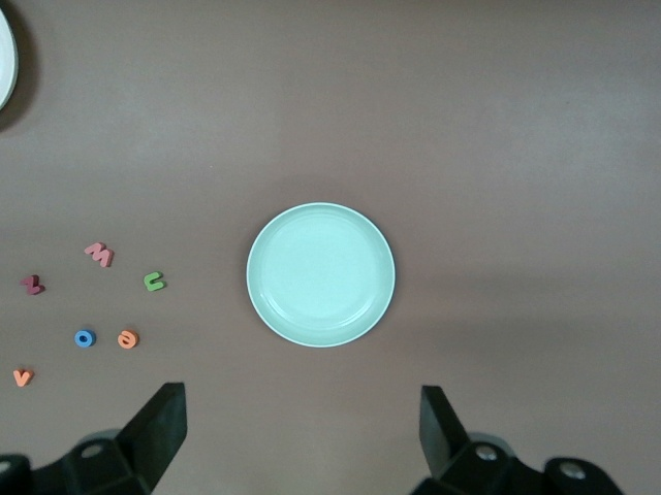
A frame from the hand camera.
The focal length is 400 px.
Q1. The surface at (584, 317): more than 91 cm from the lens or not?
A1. Nope.

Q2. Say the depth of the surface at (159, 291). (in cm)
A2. 57

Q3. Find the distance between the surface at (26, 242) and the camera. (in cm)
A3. 56

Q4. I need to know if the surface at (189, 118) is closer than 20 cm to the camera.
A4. Nope.

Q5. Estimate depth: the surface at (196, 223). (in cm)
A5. 55

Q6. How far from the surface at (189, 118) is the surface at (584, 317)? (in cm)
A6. 62

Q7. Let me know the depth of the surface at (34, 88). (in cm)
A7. 52

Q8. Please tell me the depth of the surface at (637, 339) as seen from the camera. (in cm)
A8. 57

